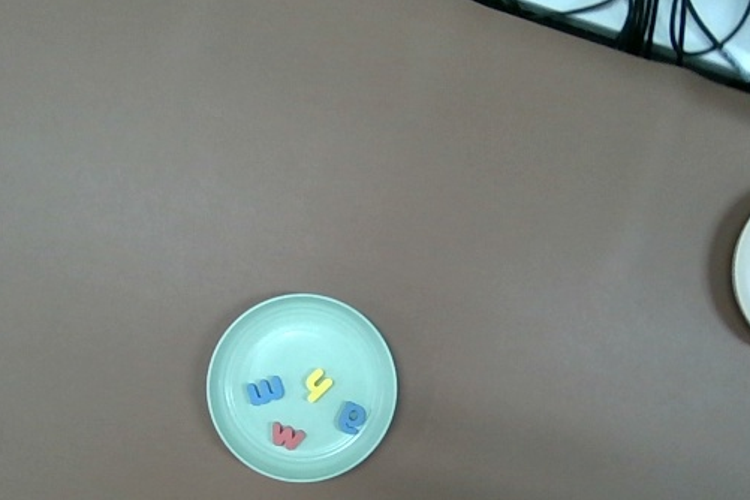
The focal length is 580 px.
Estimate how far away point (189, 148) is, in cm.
61.4
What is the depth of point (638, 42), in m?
0.63
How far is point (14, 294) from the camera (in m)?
0.61
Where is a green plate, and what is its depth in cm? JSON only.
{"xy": [294, 336], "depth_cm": 62.7}
